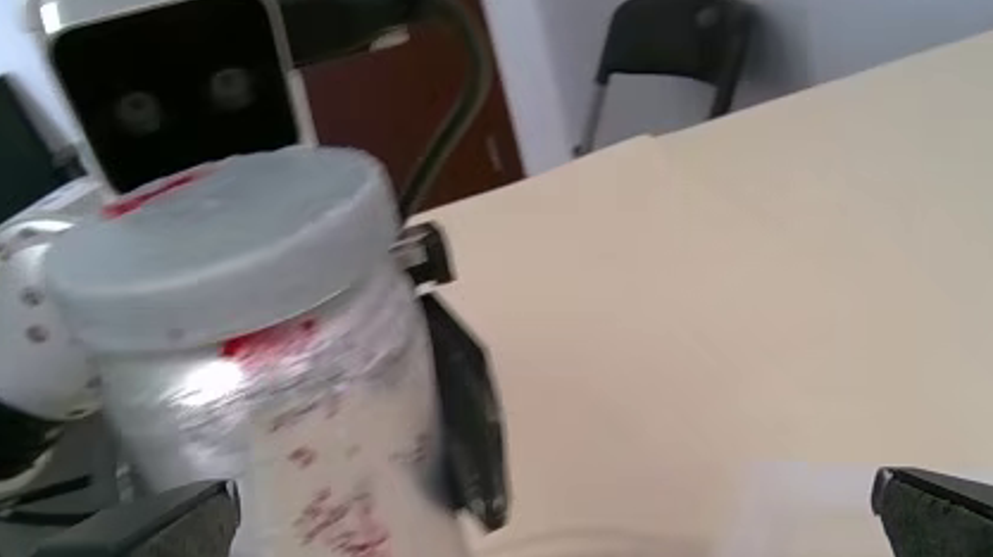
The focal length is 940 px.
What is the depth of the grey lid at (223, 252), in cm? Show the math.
Physical size ≈ 4.9 cm
Edges: (66, 316), (389, 187)
Apparent size = √((389 - 66)² + (316 - 187)²) = 348 px
Distance from the camera = focal length · physical size / apparent size = 940 · 4.9 / 348 = 13.2 cm
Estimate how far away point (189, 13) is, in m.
0.168
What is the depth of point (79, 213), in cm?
26.8
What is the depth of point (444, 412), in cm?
16.0
